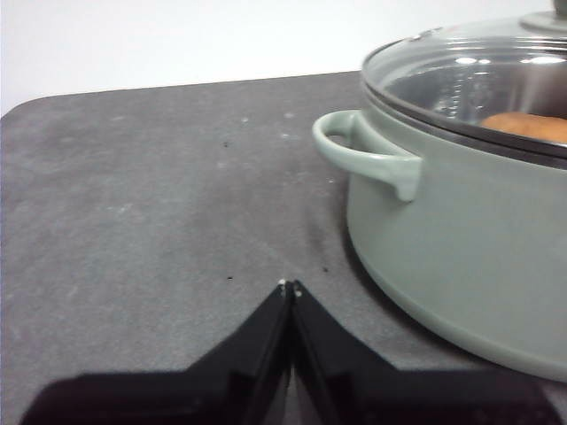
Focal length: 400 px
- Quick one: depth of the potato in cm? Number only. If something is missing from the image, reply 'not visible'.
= 25.0
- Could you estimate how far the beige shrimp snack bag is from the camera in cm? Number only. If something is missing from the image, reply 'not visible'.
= not visible
